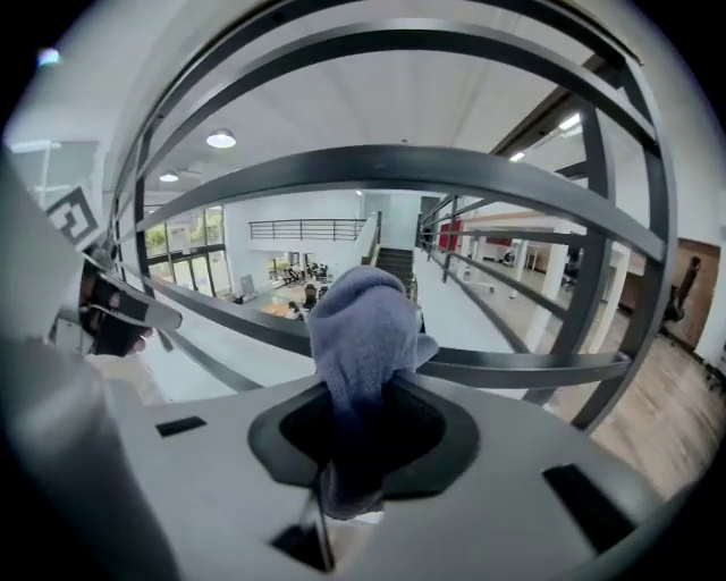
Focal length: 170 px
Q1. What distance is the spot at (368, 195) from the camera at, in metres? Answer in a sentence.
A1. In this image, the depth of the spot at (368, 195) is roughly 7.333 metres.

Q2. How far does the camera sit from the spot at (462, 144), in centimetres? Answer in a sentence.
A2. Seen from the camera, the spot at (462, 144) lies at a depth of 378.1 centimetres.

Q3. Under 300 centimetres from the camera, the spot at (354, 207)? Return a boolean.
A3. false

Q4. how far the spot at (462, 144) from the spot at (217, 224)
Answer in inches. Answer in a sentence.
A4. From the spot at (462, 144) to the spot at (217, 224) it is 383.0 inches.

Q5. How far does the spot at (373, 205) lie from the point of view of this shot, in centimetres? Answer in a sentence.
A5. The camera sees the spot at (373, 205) at a depth of 739.9 centimetres.

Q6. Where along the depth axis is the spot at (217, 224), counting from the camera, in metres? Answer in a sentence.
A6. In camera coordinates, the spot at (217, 224) has a depth of 5.942 metres.

